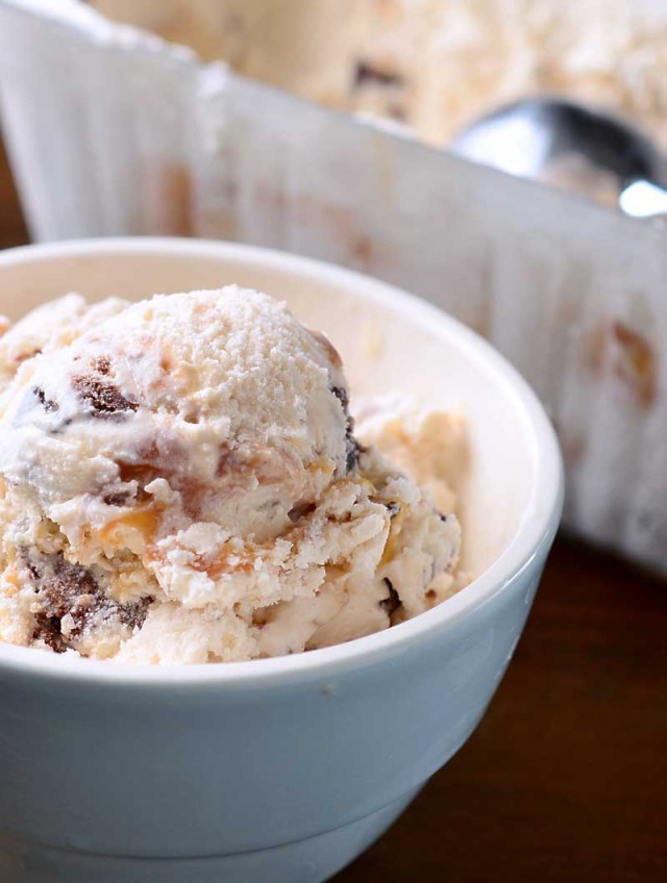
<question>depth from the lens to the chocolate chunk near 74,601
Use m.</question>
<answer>0.306 m</answer>
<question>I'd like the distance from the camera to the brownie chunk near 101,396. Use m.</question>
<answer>0.308 m</answer>
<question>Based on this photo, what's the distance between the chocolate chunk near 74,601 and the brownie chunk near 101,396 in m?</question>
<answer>0.036 m</answer>
